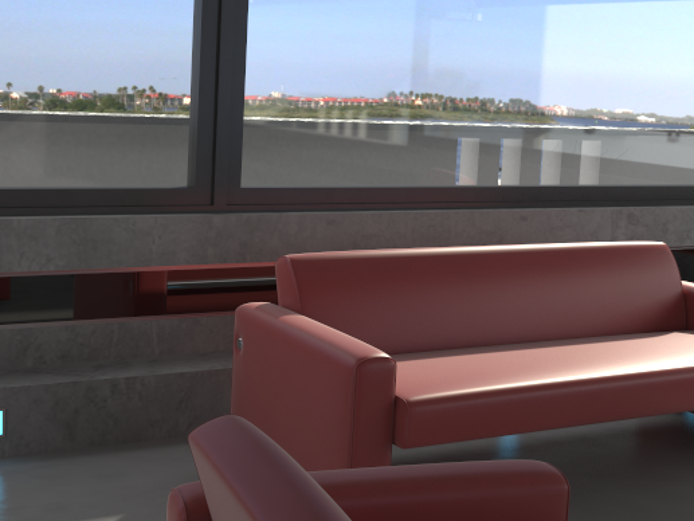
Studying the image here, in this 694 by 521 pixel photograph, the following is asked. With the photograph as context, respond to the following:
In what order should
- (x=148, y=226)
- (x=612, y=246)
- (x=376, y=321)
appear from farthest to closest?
(x=612, y=246) → (x=148, y=226) → (x=376, y=321)

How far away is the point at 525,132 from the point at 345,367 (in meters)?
2.84

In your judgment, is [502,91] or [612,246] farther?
[502,91]

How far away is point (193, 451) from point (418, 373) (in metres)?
2.08

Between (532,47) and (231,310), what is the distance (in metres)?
2.32

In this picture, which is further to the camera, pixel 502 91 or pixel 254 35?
pixel 502 91

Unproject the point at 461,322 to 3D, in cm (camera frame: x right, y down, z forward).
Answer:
(51, 28, 539)

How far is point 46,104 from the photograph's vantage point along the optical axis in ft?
17.4

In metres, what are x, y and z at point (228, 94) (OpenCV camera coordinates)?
(-0.57, -0.80, 5.67)

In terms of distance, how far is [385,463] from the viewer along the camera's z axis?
4381 mm

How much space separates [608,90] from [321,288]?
109 inches

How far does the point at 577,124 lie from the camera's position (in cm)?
690

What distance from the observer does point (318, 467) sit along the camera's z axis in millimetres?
4484

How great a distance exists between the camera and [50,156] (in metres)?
5.36

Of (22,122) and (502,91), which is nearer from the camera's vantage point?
(22,122)

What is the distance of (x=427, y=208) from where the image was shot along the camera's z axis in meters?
6.37

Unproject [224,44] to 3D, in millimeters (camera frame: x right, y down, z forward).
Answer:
(-582, -1026, 5619)

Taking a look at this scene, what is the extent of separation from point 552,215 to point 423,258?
1.58 meters

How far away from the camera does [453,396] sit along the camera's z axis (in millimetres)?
4424

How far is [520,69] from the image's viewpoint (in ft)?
21.7

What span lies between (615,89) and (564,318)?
192 centimetres

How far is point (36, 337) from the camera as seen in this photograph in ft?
17.4

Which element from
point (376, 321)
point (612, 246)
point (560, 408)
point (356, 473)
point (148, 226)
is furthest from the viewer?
point (612, 246)
